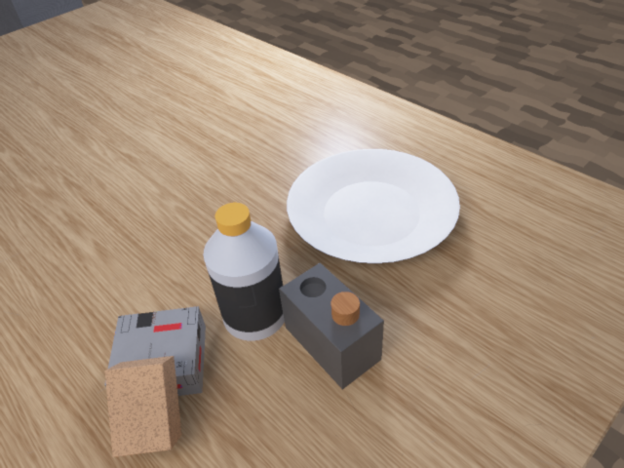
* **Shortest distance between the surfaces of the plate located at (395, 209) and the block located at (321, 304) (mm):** 46 mm
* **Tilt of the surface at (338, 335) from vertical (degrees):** 90 deg
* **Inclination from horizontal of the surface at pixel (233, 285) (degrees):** 90 deg
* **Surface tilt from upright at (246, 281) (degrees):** 0 deg
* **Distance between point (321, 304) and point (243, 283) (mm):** 74 mm
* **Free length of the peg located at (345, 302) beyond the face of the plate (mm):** 17 mm
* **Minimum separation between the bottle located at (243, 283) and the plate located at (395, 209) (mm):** 62 mm
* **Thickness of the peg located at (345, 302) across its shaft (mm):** 25 mm
